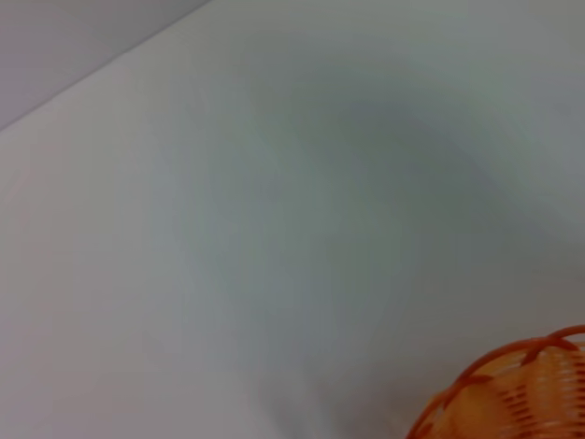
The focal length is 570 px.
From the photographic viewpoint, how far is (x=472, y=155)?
0.932ft

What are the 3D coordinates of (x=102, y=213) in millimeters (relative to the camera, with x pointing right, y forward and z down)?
(-87, 260, -3)

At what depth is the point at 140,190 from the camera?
0.873ft

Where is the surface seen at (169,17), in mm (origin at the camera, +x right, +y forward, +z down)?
(-66, 309, -109)

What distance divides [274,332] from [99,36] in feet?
0.568

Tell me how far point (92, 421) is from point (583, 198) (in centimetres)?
24.0

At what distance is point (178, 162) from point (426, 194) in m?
0.120

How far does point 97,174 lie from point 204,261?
0.069m

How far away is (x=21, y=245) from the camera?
0.825 ft

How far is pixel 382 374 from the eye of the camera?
0.234 meters

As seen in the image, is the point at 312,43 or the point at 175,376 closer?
the point at 175,376

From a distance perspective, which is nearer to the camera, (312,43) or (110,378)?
(110,378)

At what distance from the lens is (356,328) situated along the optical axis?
0.793ft

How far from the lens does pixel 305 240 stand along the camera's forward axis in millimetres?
259

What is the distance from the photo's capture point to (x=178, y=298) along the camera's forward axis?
9.60 inches

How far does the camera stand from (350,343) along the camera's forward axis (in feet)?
0.783

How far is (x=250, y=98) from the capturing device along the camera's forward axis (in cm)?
29.3

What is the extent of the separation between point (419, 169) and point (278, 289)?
9.3cm

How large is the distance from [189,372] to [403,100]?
17.2 cm

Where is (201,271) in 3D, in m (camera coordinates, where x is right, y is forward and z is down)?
(-0.040, 0.250, 0.023)

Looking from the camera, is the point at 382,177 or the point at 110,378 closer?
the point at 110,378
